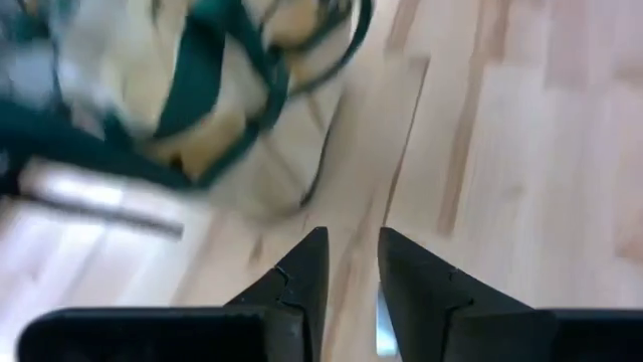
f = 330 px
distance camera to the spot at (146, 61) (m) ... 0.12
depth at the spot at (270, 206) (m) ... 0.22
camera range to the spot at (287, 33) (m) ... 0.17
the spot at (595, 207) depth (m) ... 0.20
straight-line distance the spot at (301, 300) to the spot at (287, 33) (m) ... 0.14
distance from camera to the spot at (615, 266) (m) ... 0.18
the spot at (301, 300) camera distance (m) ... 0.06
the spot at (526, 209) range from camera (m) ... 0.21
